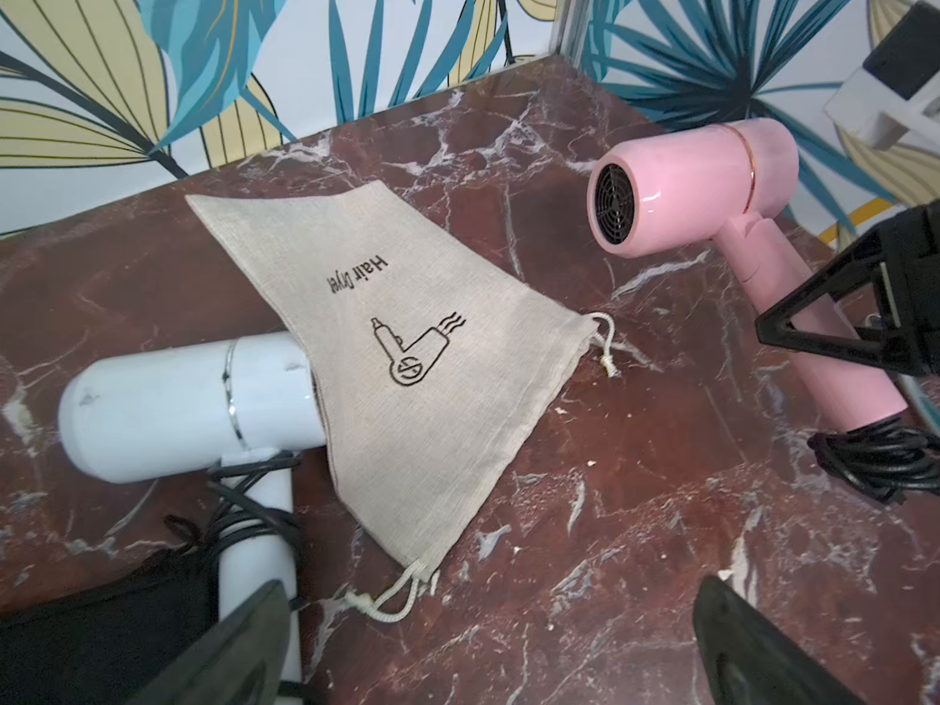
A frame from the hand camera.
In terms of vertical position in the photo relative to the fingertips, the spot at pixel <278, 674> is further down.
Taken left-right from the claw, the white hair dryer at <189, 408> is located 15.2cm left.
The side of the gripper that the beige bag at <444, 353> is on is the left.
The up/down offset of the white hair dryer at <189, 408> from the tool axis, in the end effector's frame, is 2.5cm down.
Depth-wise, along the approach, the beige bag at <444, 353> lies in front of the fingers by 21.9cm.
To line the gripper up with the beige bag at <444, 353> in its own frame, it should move 3.5cm left and 4.6cm down.
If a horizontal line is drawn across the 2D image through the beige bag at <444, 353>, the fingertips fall below it.
